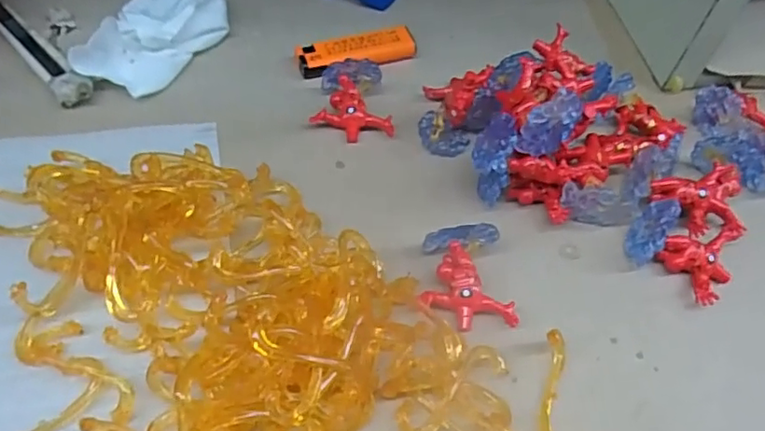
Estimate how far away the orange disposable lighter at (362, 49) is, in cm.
40.1
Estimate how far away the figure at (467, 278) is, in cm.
29.4
